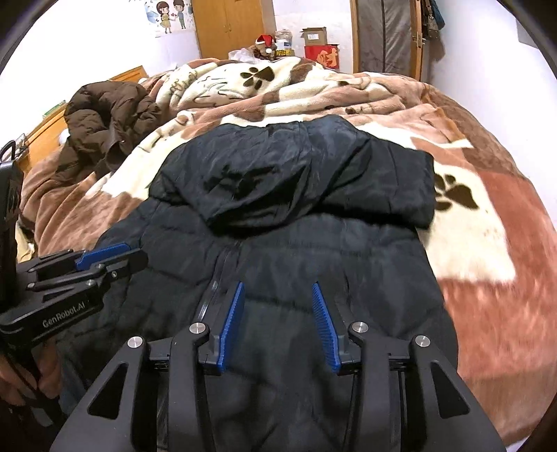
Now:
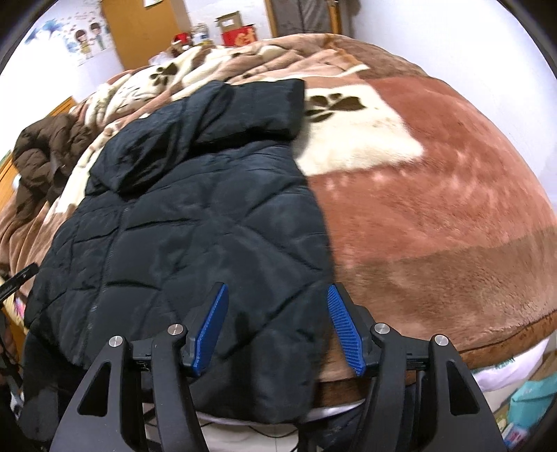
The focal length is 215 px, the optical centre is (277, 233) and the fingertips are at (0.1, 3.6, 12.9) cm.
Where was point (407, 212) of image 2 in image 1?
[493, 337]
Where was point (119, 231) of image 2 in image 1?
[212, 284]
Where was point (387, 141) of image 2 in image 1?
[493, 256]
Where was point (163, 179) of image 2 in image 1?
[278, 233]
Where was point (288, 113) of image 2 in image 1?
[427, 201]
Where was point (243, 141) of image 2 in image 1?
[378, 219]
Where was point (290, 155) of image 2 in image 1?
[425, 256]
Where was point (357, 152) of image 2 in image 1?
[471, 265]
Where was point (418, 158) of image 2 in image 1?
[510, 282]
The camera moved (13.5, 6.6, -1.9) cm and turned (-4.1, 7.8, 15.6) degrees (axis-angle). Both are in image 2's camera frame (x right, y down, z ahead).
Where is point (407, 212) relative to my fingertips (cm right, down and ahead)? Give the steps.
Match in image 1: (493, 337)
Lens distortion: too large to triangulate
Estimated depth ≈ 19.3 cm
Right of the camera ≈ 13.6 cm
Down from the camera ≈ -2.2 cm
Offset = (right, down, depth) - fingertips = (13.6, -2.2, 19.3) - (0.1, 3.6, 12.9) = (13.5, -5.8, 6.4) cm
Between the fingers? no
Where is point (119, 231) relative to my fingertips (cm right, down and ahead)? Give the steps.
Match in image 1: (212, 284)
Lens distortion: too large to triangulate
Estimated depth ≈ 24.4 cm
Right of the camera ≈ -22.3 cm
Down from the camera ≈ -0.3 cm
Offset = (right, down, depth) - fingertips = (-22.3, -0.3, 24.4) - (0.1, 3.6, 12.9) = (-22.4, -3.9, 11.5) cm
Between the fingers? no
